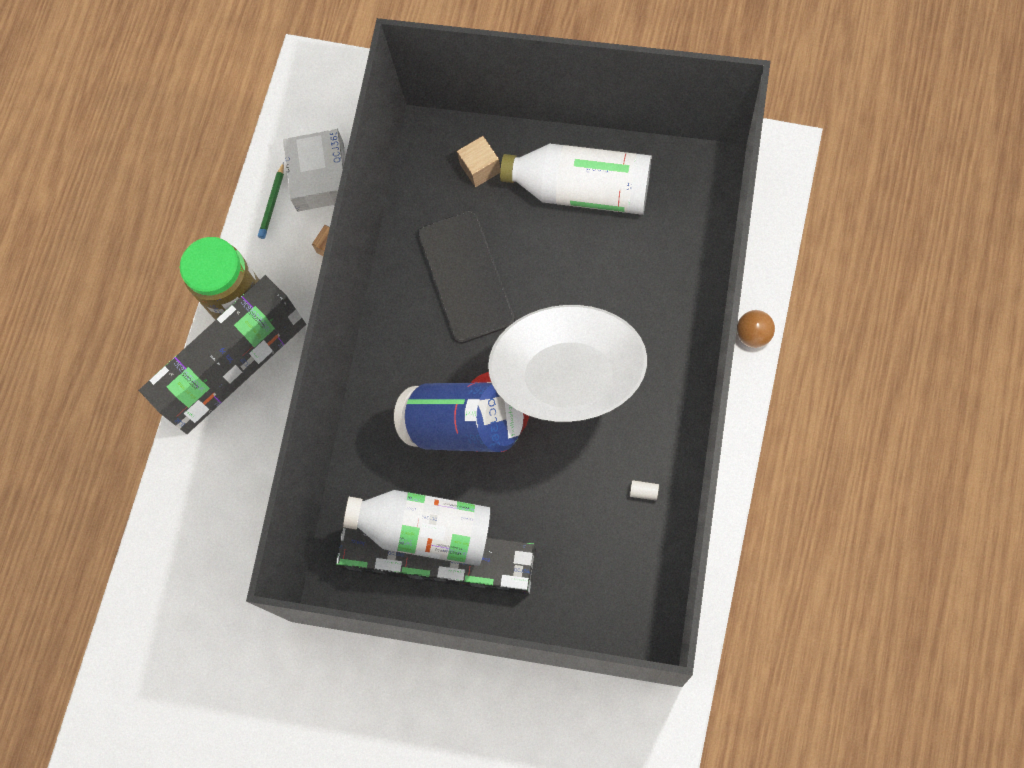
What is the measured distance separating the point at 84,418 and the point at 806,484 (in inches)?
45.13

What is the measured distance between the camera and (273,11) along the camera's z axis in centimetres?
225.1

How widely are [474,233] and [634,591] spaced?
16.73 inches

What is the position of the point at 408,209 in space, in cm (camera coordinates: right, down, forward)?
(-11.5, -19.5, 142.6)

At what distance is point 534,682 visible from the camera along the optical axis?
1.271 m

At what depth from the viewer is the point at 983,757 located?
181.1cm

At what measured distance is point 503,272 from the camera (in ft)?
4.579

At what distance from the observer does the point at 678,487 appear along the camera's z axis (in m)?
1.313

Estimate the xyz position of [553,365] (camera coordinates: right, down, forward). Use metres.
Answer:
(0.040, -0.018, 1.243)

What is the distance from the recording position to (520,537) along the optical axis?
1310 mm

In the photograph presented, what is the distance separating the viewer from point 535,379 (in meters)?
1.233

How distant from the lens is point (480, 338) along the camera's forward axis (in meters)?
1.376

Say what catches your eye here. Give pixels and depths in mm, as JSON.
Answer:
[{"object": "plate", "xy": [567, 363], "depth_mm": 1243}]

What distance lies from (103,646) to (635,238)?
2.316 feet

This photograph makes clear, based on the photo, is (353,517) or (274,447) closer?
(353,517)

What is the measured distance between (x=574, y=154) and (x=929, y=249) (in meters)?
0.900

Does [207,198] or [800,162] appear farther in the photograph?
[207,198]
